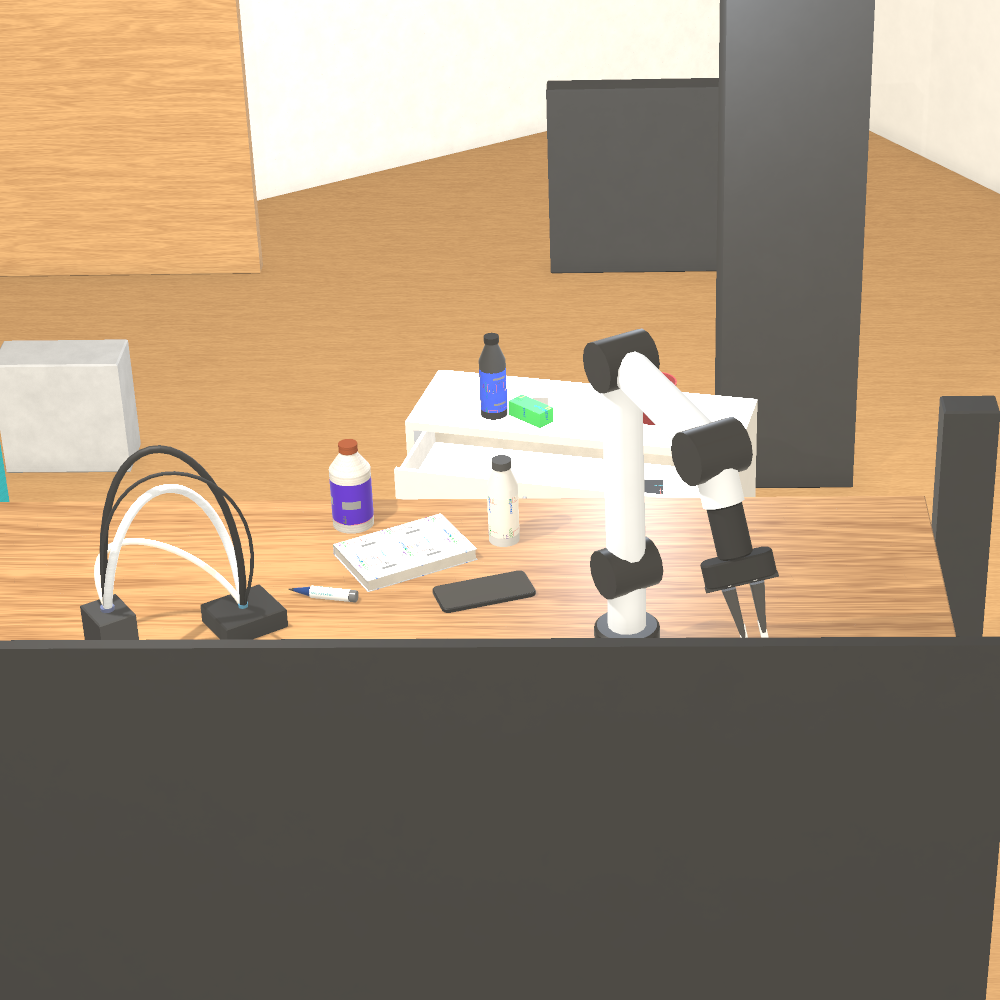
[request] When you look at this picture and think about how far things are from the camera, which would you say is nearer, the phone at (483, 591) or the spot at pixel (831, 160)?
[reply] the phone at (483, 591)
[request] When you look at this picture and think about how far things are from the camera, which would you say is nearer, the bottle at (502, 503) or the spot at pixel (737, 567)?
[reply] the spot at pixel (737, 567)
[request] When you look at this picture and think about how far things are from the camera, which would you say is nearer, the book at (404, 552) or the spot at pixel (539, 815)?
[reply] the spot at pixel (539, 815)
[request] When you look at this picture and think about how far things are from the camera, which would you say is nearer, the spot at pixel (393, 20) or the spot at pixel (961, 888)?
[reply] the spot at pixel (961, 888)
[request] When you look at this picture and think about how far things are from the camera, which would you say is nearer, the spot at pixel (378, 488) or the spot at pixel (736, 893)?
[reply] the spot at pixel (736, 893)
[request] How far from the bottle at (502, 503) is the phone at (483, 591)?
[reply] approximately 0.16 metres
